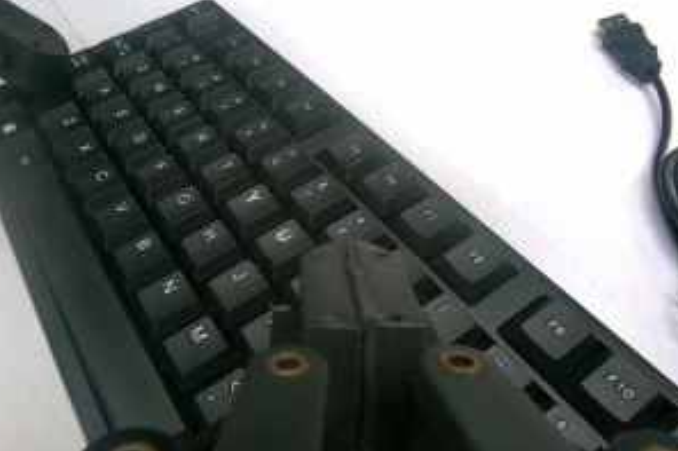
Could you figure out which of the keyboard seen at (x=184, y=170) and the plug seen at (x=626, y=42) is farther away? the plug
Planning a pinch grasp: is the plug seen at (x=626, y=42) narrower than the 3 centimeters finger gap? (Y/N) Y
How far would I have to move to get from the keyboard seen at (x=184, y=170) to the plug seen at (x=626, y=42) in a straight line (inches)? 8.2 inches
